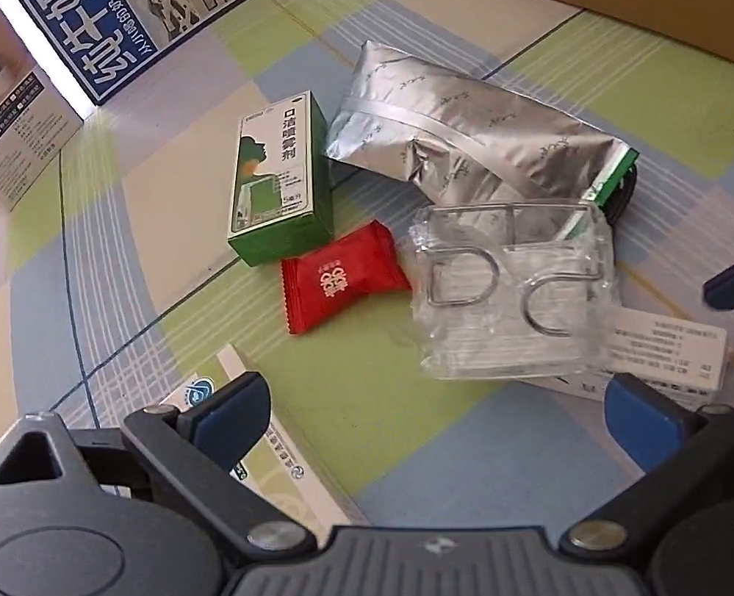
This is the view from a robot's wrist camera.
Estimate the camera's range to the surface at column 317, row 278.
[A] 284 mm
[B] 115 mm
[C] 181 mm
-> [A] 284 mm
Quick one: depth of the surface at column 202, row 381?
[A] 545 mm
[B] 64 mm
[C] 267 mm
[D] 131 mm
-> [C] 267 mm
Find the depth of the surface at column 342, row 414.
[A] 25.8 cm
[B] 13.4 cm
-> [A] 25.8 cm
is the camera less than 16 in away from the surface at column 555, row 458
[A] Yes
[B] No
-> [A] Yes
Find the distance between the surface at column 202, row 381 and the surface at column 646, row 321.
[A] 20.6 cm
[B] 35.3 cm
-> [A] 20.6 cm
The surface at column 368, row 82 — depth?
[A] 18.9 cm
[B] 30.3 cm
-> [B] 30.3 cm
